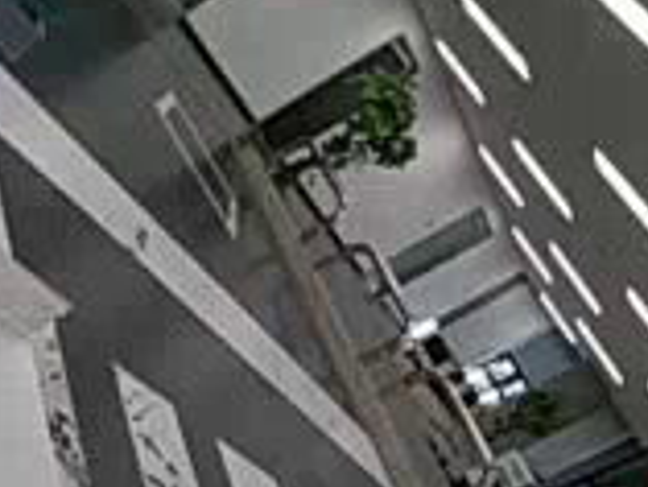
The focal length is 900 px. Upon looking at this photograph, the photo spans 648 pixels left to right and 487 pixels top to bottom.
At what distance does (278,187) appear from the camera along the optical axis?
9.149 m

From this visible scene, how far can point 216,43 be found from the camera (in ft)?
36.053

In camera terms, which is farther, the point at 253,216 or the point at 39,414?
the point at 253,216

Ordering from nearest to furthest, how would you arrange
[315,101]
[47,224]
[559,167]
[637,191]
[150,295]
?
[47,224] < [150,295] < [637,191] < [559,167] < [315,101]

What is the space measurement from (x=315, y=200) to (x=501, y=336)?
14.498 ft

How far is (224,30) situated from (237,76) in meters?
0.570

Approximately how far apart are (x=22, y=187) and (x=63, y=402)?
3.085ft

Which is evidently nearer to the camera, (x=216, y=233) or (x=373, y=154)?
(x=216, y=233)

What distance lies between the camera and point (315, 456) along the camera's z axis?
488.6 centimetres

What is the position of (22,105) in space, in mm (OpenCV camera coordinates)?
(-1210, -556, 3526)

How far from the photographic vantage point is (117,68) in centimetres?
590.3

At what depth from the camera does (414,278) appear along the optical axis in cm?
1207.0

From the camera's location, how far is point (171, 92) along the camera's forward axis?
7252 mm

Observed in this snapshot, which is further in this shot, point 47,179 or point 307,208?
point 307,208

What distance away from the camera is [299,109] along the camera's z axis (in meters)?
11.385

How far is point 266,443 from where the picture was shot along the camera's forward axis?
407.6cm

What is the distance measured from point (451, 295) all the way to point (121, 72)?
7272 millimetres

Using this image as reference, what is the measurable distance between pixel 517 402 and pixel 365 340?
17.820 feet

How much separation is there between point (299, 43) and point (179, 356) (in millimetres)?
8070

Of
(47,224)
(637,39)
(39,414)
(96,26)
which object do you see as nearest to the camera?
(39,414)

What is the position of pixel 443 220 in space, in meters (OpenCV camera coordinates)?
(1.505, -0.280, 11.839)

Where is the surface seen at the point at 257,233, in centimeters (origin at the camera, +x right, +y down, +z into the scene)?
(-56.0, -8.1, 740.8)

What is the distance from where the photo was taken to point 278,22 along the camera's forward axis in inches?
433.06
